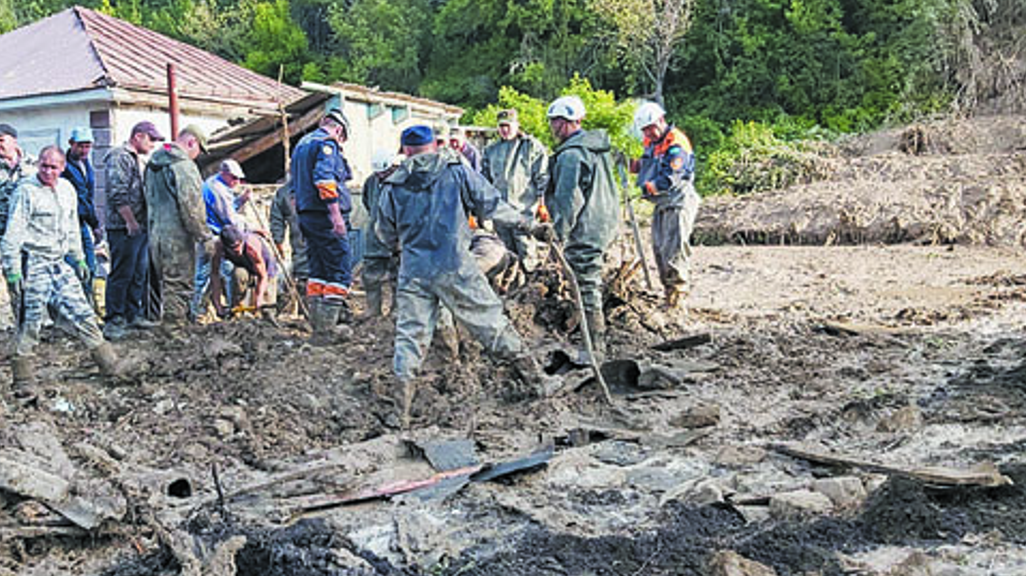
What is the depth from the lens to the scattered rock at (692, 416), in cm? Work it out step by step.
Opposite edges: (670, 421), (720, 412)
Physical size across the view: about 31.7 cm
Apparent size = sqrt((720 - 670)^2 + (421 - 412)^2) = 51 px
Focal length: about 920 px
Depth = focal length * physical size / apparent size = 920 * 31.7 / 51 = 571.8 cm
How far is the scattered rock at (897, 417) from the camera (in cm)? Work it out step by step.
Opposite edges: (876, 424), (923, 418)
Physical size across the view: about 27.2 cm
Apparent size = sqrt((923 - 876)^2 + (424 - 418)^2) = 47 px
Depth = focal length * physical size / apparent size = 920 * 27.2 / 47 = 532.4 cm
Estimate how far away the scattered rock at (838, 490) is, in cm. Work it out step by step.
Opposite edges: (812, 489), (864, 484)
Physical size across the view: about 23.8 cm
Apparent size = sqrt((864 - 812)^2 + (489 - 484)^2) = 52 px
Depth = focal length * physical size / apparent size = 920 * 23.8 / 52 = 421.1 cm
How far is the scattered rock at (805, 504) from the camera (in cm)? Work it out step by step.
Opposite edges: (768, 505), (831, 500)
Physical size across the view: about 27.8 cm
Apparent size = sqrt((831 - 768)^2 + (505 - 500)^2) = 63 px
Depth = focal length * physical size / apparent size = 920 * 27.8 / 63 = 406.0 cm
